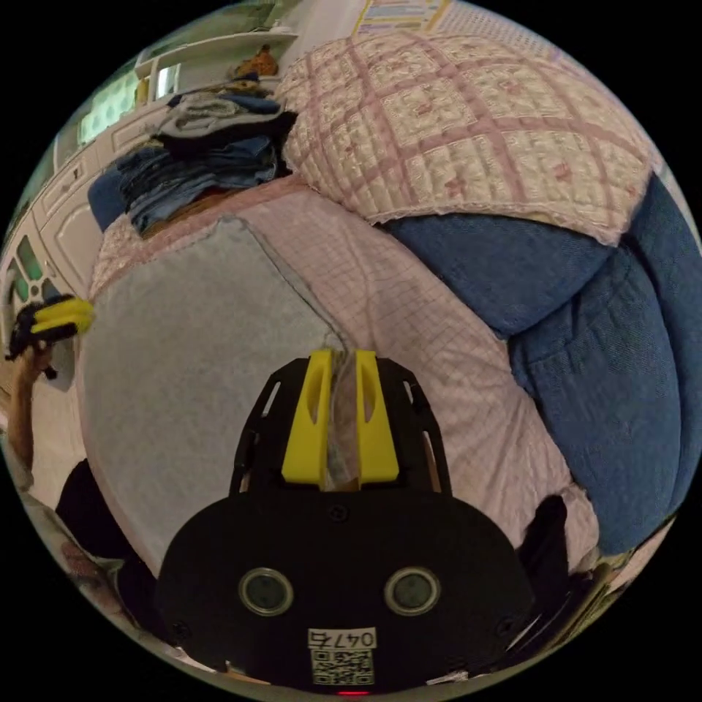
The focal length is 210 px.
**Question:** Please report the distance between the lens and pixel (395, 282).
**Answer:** 375 mm

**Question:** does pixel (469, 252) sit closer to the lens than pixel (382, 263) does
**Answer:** yes

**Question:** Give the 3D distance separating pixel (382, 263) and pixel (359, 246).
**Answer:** 65 mm

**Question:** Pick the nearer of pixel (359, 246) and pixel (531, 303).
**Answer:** pixel (531, 303)

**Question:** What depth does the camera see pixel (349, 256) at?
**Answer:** 383 mm

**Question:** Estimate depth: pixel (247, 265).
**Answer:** 342 mm

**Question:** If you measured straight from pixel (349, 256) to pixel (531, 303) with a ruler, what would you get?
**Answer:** 371 mm

